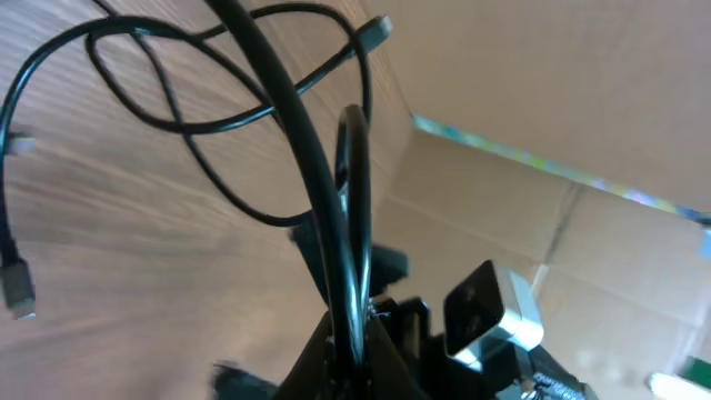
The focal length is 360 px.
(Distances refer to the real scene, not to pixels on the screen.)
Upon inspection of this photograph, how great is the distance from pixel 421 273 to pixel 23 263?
84.3cm

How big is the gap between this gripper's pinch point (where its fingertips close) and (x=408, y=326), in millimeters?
140

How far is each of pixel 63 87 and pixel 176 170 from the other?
13.4 cm

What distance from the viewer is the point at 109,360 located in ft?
1.35

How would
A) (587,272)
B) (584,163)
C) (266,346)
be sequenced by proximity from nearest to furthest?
(266,346)
(584,163)
(587,272)

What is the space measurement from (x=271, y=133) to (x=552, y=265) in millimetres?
771

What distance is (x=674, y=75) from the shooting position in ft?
1.47

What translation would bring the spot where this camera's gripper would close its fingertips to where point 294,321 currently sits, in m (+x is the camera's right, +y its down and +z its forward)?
(-0.140, 0.242, 0.728)

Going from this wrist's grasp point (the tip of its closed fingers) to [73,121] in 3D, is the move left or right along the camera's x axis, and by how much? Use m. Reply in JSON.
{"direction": "left", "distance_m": 0.232}

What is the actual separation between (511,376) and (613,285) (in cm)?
89.3

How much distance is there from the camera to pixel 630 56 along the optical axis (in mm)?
448

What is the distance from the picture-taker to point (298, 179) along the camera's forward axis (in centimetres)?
61.7

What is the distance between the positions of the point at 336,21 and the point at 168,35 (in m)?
0.28

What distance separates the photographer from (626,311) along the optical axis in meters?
0.84

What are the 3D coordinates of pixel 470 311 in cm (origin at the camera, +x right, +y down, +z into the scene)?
(5.9, 5.7, 18.5)

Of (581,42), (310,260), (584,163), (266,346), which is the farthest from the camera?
(584,163)

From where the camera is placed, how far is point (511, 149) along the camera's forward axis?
2.954 feet

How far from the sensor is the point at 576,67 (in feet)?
1.68

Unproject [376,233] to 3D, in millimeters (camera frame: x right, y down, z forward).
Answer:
(56, 95, 1044)

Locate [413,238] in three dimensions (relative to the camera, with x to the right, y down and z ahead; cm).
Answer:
(16.0, 10.5, 101.2)

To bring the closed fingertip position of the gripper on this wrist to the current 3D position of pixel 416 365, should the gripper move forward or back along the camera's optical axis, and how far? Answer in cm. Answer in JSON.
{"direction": "forward", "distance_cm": 10.7}

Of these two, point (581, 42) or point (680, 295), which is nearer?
point (581, 42)

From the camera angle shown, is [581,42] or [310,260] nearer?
[310,260]

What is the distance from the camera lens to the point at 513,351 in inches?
6.37

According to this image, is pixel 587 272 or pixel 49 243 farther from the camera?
pixel 587 272

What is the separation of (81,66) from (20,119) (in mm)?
59

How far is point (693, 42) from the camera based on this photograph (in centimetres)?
39.6
